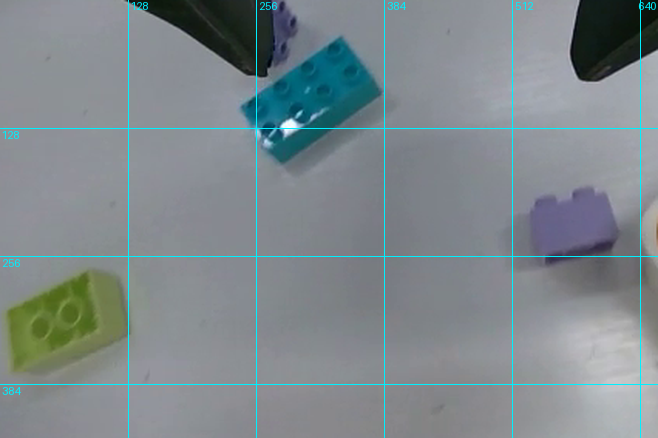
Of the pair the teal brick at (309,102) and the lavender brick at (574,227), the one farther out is the teal brick.
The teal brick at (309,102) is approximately 0.04 meters in width.
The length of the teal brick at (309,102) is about 0.06 meters.
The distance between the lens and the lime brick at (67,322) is 0.28 meters.
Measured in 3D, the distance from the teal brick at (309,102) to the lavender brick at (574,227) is 0.14 meters.
